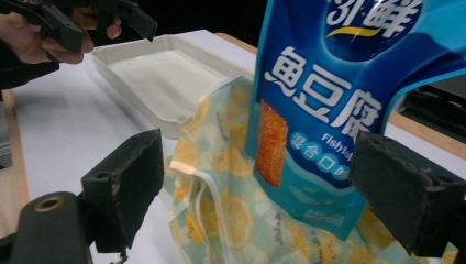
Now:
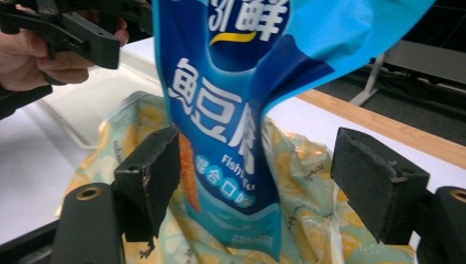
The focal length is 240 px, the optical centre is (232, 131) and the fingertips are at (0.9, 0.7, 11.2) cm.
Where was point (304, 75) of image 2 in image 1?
[437, 67]
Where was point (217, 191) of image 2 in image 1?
[312, 165]
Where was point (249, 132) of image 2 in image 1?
[367, 112]
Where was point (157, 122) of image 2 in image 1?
[237, 104]
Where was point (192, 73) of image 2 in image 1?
[297, 60]
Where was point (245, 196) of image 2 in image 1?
[346, 169]
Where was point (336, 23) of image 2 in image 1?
out of view
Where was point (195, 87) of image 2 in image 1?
[300, 72]
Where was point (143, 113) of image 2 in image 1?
[234, 93]
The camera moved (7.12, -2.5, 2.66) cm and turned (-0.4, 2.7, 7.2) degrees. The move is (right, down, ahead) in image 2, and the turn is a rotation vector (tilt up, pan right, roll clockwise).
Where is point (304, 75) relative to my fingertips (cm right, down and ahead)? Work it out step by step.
Match in image 1: (437, 67)
Lens distortion: small
Without the rotation = (437, 67) rotated by (0.4, -2.7, -7.2) degrees = (409, 44)
Parallax in x = 409 − 304 = 105 px
Pixels from centre = 409 − 232 = 177 px
Depth = (focal length × move right − pixels from centre × move ahead) / parallax = (240 × 7.12 − 177 × 2.66) / 105 = (1708.8 − 470.82) / 105 = 1237.98 / 105 = 11.8 cm
Right of the camera = (x − centre x) × depth / focal length = (304 − 232) × 11.8 / 240 = 3.5 cm
Down from the camera = (y − centre y) × depth / focal length = (75 − 131) × 11.8 / 240 = -2.8 cm
From the fingertips = (right, down, depth) − fingertips = (3.5, -2.8, 11.8) − (0.9, 0.7, 11.2) = (2.6, -3.5, 0.6) cm
If I closed now, would that point be between the fingertips? no
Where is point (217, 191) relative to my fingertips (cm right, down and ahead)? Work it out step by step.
Match in image 1: (312, 165)
Lens distortion: small
Without the rotation = (312, 165) rotated by (0.4, -2.7, -7.2) degrees = (303, 153)
Parallax in x = 303 − 217 = 86 px
Pixels from centre = 303 − 232 = 71 px
Depth = (focal length × move right − pixels from centre × move ahead) / parallax = (240 × 7.12 − 71 × 2.66) / 86 = (1708.8 − 188.86) / 86 = 1519.94 / 86 = 17.7 cm
Right of the camera = (x − centre x) × depth / focal length = (217 − 232) × 17.7 / 240 = -1.1 cm
Down from the camera = (y − centre y) × depth / focal length = (191 − 131) × 17.7 / 240 = 4.4 cm
From the fingertips = (right, down, depth) − fingertips = (-1.1, 4.4, 17.7) − (0.9, 0.7, 11.2) = (-2.0, 3.7, 6.5) cm
If I closed now, would that point be between the fingertips? no
